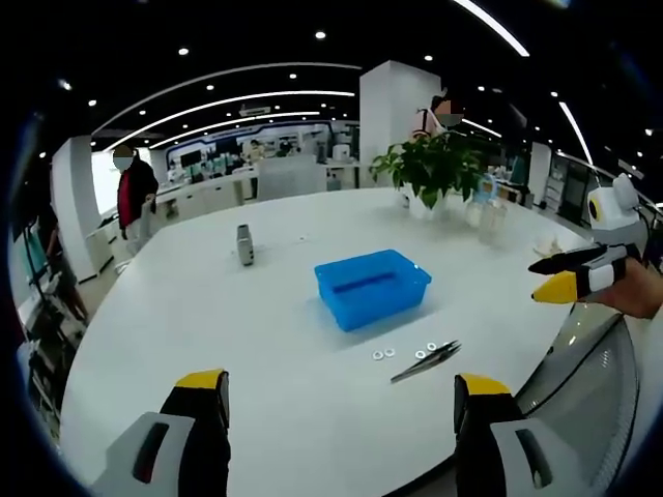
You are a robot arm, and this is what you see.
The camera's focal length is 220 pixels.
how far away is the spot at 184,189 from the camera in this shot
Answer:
2.073m
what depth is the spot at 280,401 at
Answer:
0.222m
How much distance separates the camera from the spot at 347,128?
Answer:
4.775m
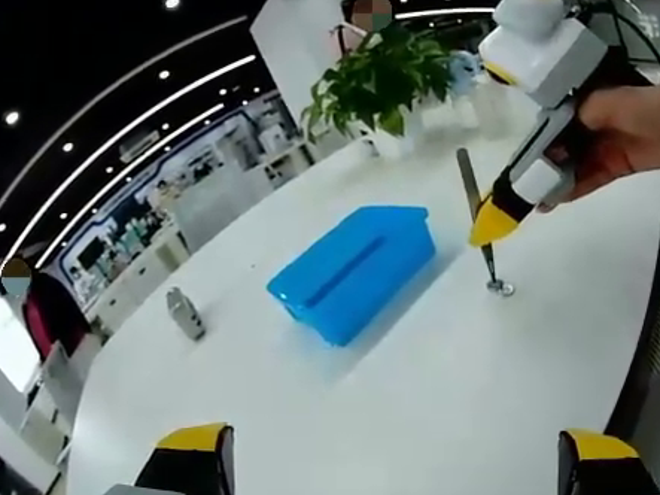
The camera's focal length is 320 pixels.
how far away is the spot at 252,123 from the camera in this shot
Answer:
5.290m
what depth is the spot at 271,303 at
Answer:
0.443m
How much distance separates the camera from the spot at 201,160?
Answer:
5.145m
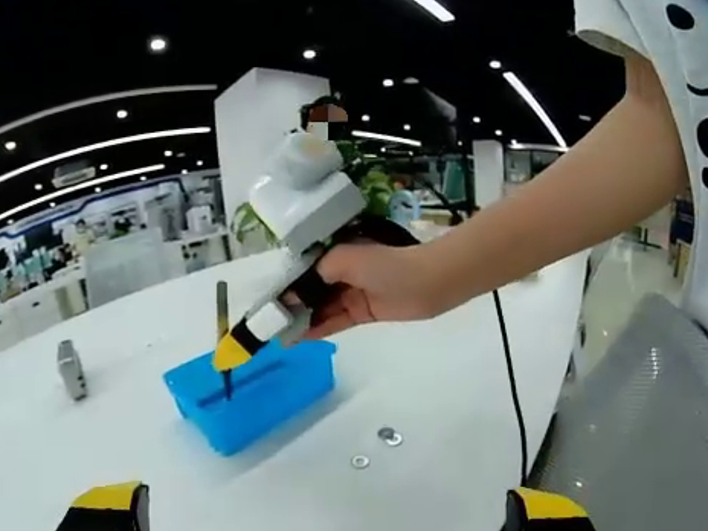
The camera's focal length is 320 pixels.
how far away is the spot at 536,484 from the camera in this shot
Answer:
0.187m
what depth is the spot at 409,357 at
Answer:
0.413m
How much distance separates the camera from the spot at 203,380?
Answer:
0.331m
